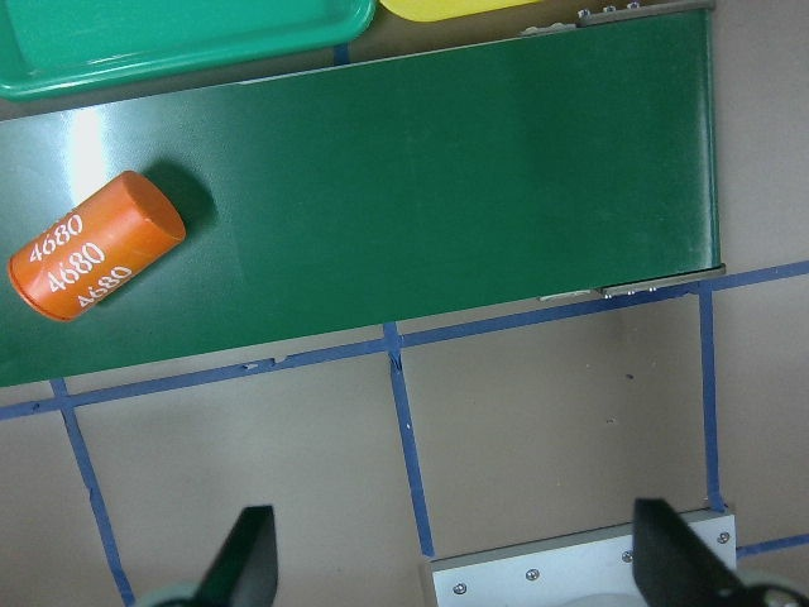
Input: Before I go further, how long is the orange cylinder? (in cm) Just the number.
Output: 9.4
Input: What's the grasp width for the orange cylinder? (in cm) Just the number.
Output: 4.7
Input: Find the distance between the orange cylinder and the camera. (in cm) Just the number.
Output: 31.1
